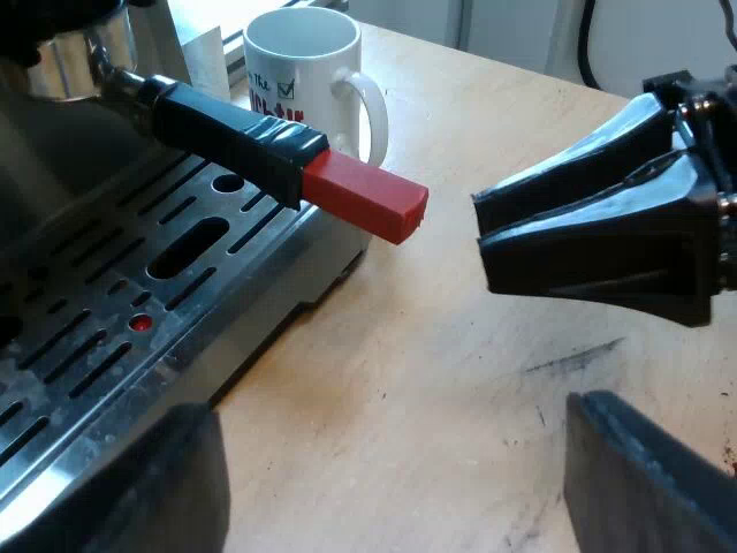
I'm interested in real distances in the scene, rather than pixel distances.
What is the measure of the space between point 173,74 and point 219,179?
7.3cm

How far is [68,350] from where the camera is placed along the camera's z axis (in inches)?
12.73

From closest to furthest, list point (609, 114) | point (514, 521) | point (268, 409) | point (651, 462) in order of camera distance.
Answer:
point (651, 462) → point (514, 521) → point (268, 409) → point (609, 114)

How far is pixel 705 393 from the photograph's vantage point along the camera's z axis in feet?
1.279

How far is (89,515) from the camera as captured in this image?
8.3cm

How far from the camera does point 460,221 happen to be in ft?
1.607

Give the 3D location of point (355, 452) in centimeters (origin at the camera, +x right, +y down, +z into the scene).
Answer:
(-1.2, 8.1, 35.5)

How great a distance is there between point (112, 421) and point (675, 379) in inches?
11.69

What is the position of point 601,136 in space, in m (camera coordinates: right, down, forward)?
(0.081, -0.057, 0.254)

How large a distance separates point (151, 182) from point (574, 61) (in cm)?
131.5

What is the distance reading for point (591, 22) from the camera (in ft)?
4.720

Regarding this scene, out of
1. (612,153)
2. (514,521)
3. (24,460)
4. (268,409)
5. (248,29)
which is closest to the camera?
(612,153)

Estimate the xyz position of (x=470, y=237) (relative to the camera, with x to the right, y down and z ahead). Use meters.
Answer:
(0.063, -0.038, 0.478)

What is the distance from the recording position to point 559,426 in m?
0.371

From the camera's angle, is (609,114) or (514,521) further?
(609,114)

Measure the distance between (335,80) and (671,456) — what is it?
41.9cm

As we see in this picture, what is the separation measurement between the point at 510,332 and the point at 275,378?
141 mm

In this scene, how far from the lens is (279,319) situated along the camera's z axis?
1.254 ft

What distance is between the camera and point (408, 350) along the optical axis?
1.327ft

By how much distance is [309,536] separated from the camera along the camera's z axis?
0.323 meters

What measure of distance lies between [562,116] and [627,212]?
40.6 centimetres

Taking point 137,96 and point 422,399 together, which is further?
point 422,399

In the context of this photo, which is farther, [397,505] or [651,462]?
[397,505]
